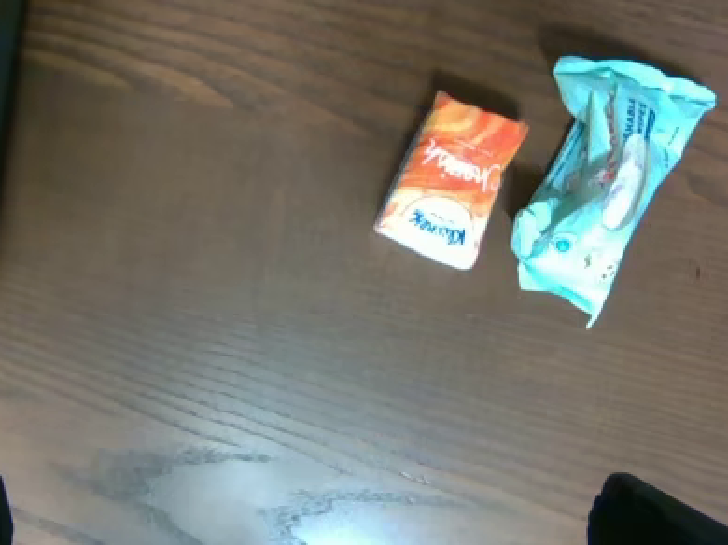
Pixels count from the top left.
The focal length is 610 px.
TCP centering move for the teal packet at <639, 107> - 15.3 centimeters to the right; 2.8 centimeters up
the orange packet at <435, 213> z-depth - 28.8 centimeters
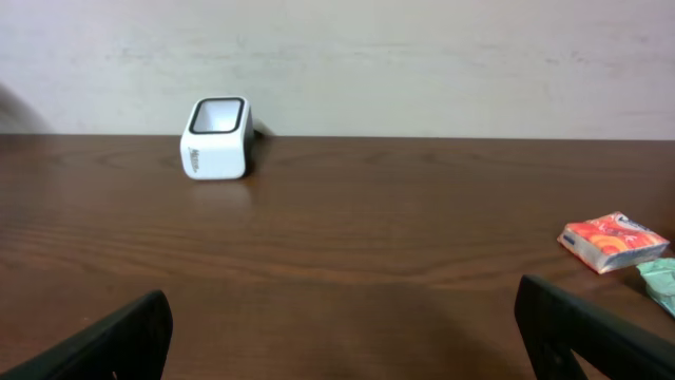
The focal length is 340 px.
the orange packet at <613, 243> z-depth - 31.5 centimeters
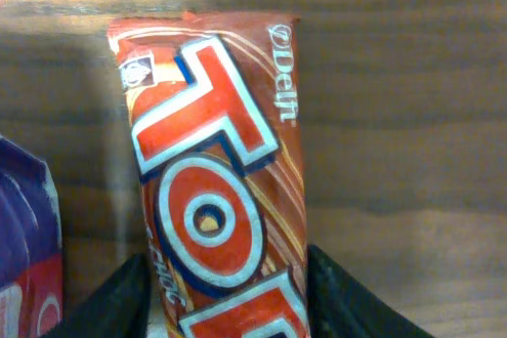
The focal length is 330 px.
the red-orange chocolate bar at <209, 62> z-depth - 7.3 centimeters
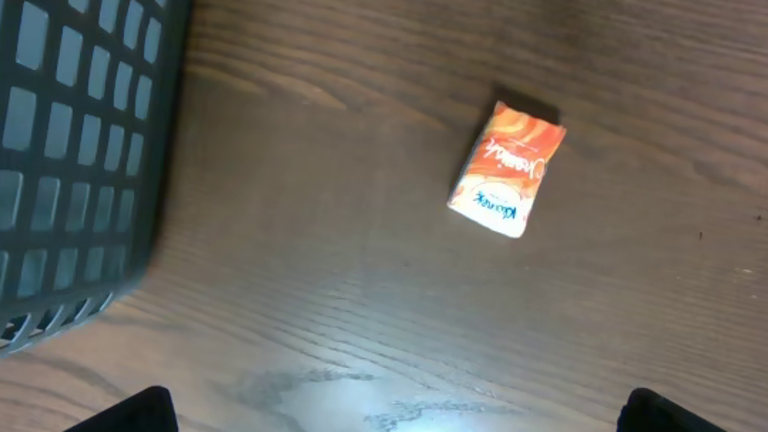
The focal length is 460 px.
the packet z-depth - 28.4 centimeters
